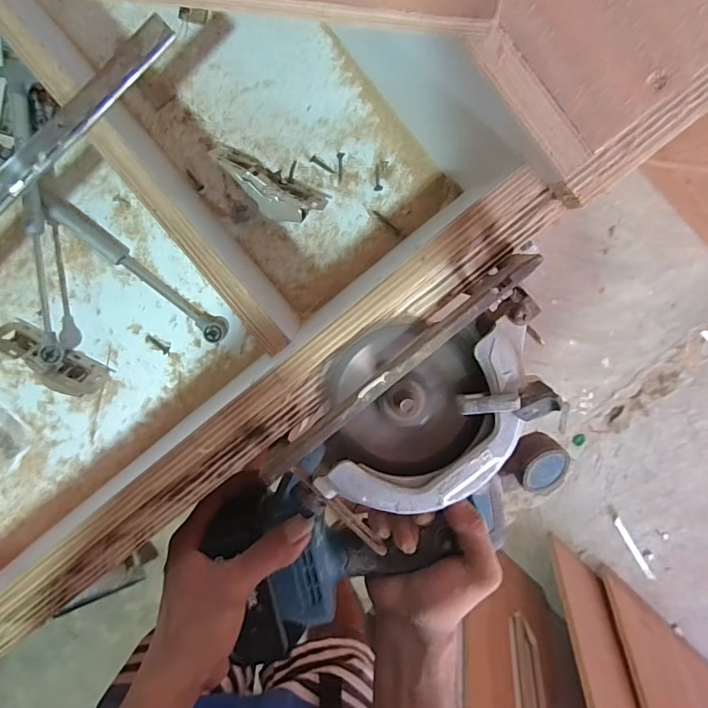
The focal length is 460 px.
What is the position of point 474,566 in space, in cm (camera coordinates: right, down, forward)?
(8.4, 15.0, 34.8)

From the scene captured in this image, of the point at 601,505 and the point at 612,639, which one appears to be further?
the point at 601,505

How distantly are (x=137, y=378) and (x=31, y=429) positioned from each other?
0.124 metres

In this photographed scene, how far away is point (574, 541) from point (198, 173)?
1589mm

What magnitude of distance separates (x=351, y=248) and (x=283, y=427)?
0.666 feet

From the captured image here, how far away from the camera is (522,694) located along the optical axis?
1.215 m

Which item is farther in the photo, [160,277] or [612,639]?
[612,639]

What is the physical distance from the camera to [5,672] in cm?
125.2

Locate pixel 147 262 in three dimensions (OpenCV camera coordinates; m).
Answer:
(-0.202, -0.091, 0.434)

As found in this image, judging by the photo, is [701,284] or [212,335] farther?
[701,284]

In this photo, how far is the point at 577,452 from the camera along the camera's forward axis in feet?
4.852

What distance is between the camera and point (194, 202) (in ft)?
1.350

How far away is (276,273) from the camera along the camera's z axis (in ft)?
1.441

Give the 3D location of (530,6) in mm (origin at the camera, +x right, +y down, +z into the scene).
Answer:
(90, -180, 230)

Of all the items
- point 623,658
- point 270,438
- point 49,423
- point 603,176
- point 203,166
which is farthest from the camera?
point 623,658

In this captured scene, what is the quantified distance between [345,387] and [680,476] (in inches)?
63.07

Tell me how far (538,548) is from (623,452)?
404 millimetres

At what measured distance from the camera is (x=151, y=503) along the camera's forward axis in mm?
312

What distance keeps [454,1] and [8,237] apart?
0.446 metres

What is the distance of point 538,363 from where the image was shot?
105.9 centimetres

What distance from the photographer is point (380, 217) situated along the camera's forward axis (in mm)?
428

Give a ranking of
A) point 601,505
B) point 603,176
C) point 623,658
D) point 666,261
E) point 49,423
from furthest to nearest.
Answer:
point 601,505 > point 623,658 > point 666,261 > point 49,423 > point 603,176

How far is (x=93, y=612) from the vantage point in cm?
123.9
